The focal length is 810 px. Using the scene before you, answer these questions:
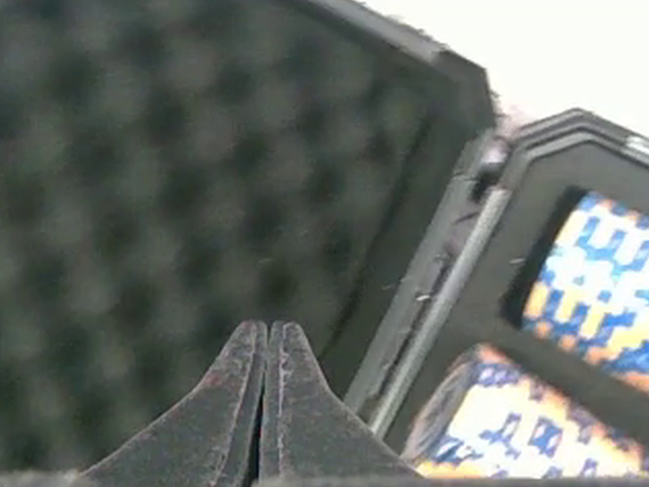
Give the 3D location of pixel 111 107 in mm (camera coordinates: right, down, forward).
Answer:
(-52, -33, 195)

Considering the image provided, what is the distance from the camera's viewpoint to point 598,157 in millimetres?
205

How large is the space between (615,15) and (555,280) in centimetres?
10.7

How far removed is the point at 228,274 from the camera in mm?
220

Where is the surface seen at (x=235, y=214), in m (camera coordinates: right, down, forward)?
(-0.024, -0.008, 0.216)

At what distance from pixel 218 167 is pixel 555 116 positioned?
8.8 cm

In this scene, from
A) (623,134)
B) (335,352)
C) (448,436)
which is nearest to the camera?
(448,436)

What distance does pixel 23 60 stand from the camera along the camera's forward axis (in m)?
0.184

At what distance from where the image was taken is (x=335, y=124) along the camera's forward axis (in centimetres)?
21.7

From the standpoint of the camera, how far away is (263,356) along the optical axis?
4.87 inches

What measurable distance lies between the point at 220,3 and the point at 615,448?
139 mm

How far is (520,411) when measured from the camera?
18.1cm

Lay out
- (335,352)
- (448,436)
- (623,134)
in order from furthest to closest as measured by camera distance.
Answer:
(335,352) > (623,134) > (448,436)

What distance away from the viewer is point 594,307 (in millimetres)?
187

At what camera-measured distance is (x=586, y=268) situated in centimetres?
18.8

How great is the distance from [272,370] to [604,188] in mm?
121

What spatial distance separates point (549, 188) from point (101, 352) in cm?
12.5

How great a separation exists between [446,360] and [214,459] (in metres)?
0.141

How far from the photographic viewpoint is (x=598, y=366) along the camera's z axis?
197mm

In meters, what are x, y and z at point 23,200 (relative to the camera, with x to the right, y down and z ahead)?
(-0.074, -0.011, 0.195)

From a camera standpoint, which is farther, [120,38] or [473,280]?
[473,280]

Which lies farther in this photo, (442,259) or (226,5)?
(442,259)
